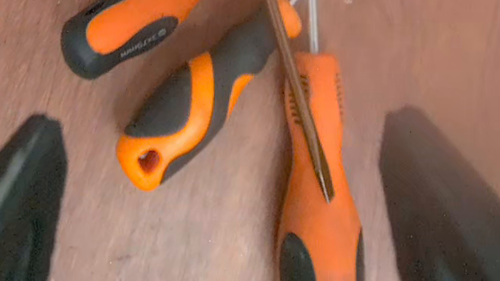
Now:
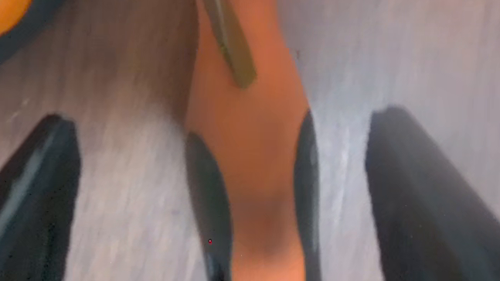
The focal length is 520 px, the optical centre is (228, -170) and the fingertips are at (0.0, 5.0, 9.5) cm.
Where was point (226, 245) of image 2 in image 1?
out of view
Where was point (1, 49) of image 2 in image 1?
[183, 162]
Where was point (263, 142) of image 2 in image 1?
[338, 242]
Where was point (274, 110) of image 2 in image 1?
[345, 220]
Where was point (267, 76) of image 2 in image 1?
[340, 196]
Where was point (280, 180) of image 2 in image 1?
[348, 270]
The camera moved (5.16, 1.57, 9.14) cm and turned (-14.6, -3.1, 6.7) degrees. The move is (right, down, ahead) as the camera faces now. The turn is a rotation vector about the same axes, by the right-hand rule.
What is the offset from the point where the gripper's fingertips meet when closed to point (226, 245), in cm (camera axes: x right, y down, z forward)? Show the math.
In image 1: out of view, so can't triangulate
Depth ≈ 10.6 cm
Right of the camera ≈ 0.0 cm
Down from the camera ≈ 7.9 cm
From the fingertips = (right, down, depth) - fingertips = (0.0, 7.9, 10.6) - (0.0, 5.0, 9.5) = (0.0, 2.9, 1.1) cm
Would the fingertips close on that exact spot? no
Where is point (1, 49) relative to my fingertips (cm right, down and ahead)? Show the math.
In image 1: (183, 162)
Lens distortion: small
With the camera's turn undone = (183, 162) rotated by (14.6, 3.1, -6.7) degrees = (242, -1)
Parallax in x = 242 - 1 = 241 px
Pixels from centre = 242 - 228 = 14 px
Depth = (focal length × move right - pixels from centre × move ahead) / parallax = (520 × 5.16 - 14 × 9.14) / 241 = (2683.2 - 127.96) / 241 = 2555.24 / 241 = 10.6 cm
Right of the camera ≈ -4.6 cm
Down from the camera ≈ 4.2 cm
From the fingertips = (right, down, depth) - fingertips = (-4.6, 4.2, 10.6) - (0.0, 5.0, 9.5) = (-4.6, -0.8, 1.1) cm
Would the fingertips close on that exact spot? maybe
